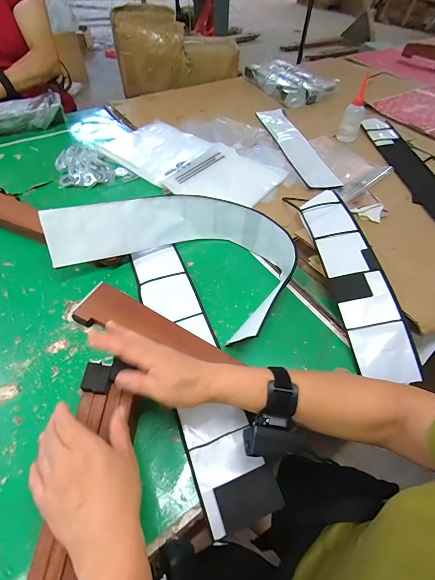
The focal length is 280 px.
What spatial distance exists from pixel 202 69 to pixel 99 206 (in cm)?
112.1

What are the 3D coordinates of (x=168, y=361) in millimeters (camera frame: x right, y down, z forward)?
(-57, 83, 331)

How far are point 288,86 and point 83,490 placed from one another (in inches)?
50.23

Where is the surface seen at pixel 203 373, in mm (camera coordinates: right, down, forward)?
(-16, 97, 330)

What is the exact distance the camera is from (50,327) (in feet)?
1.59

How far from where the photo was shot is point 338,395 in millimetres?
323

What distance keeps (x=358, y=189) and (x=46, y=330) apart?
0.78m

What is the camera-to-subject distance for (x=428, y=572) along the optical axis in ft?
0.64

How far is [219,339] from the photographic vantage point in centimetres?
48.9

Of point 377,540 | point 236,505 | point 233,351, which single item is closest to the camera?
point 377,540

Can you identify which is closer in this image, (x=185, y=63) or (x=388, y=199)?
(x=388, y=199)

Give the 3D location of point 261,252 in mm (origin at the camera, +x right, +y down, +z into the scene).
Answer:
(93, -80, 608)

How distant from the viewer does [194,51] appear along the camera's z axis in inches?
47.97

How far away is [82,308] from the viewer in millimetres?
489

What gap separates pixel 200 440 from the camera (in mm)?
388

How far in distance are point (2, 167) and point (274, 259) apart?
78.4 centimetres

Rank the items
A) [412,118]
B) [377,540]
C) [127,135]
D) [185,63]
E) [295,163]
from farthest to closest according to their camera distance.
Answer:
[185,63], [412,118], [127,135], [295,163], [377,540]

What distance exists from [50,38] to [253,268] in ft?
3.23

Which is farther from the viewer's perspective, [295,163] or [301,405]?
[295,163]

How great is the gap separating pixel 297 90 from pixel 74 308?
106.1 cm

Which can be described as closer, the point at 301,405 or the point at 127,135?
the point at 301,405

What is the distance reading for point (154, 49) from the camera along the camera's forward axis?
3.649 ft

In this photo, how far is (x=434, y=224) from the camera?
0.69m
